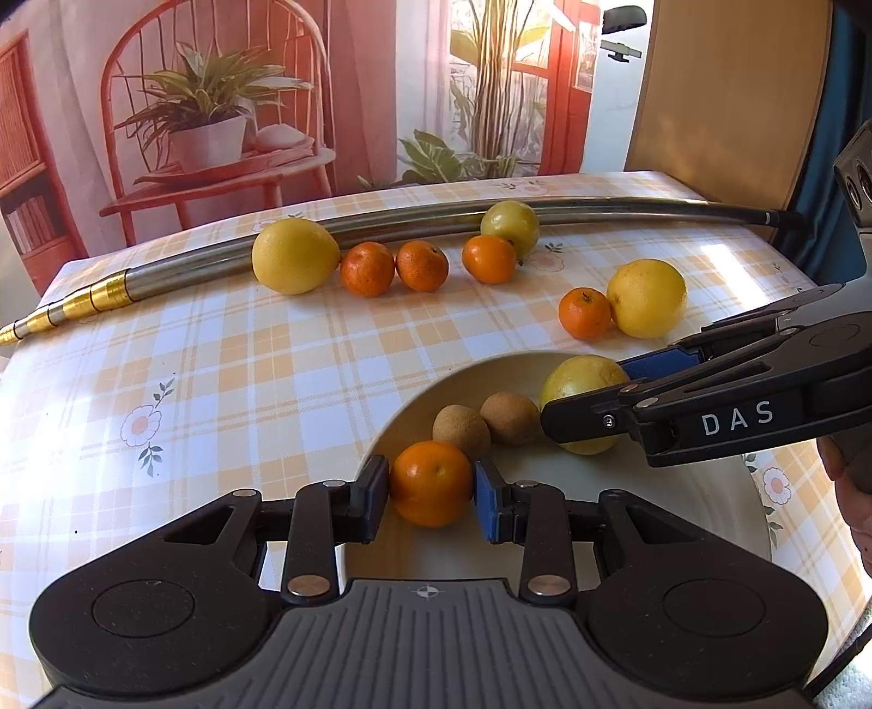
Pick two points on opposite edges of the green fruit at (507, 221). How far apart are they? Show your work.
Physical span ≈ 4.4 cm
Edges: (489, 209), (537, 241)
Span in the image = sqrt((537 - 489)^2 + (241 - 209)^2) = 58 px
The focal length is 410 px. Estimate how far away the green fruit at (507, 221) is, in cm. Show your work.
Distance from the camera = focal length * physical span / span in the image = 410 * 4.4 / 58 = 31.1 cm
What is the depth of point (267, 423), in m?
0.209
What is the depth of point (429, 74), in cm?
56.3
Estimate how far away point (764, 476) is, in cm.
18.1
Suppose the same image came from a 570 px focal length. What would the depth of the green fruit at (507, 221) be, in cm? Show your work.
Distance from the camera = focal length * physical span / span in the image = 570 * 4.4 / 58 = 43.2 cm
